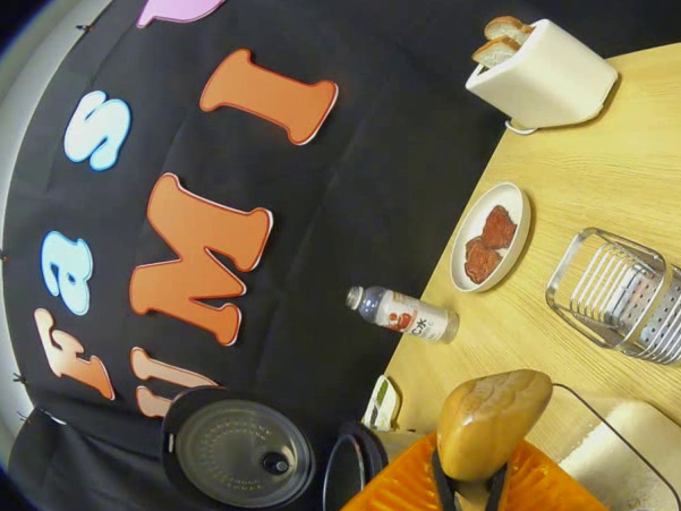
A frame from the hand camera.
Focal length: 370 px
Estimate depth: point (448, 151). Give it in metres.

0.760 meters.

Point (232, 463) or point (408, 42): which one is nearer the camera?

Point (232, 463).

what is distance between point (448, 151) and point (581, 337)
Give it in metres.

0.587 meters.

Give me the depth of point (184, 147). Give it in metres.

0.743 meters.

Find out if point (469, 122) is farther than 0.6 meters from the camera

Yep.

